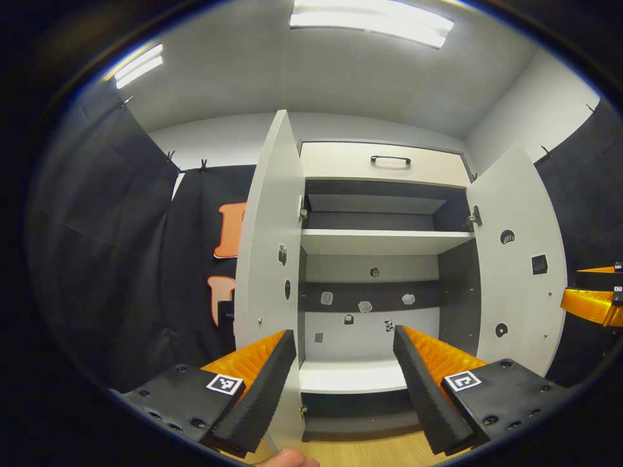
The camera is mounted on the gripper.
depth from camera for the spot at (173, 266)
(Unit: cm)
69.4
The spot at (173, 266) is how far from the spot at (315, 168) (cm)?
73.5
Need to know the nearer one: the spot at (188, 150) or the spot at (176, 308).
spot at (176, 308)
What's the range from the camera to the spot at (182, 163) (cm)?
96.8
Could you estimate how far the spot at (446, 367) is from the camera (cm)?
5.4
Which lies at a shorter distance from the camera: the spot at (315, 168) or the spot at (187, 247)?
spot at (315, 168)
need distance the spot at (176, 308) to the spot at (188, 150)
(Unit: cm)
99.1
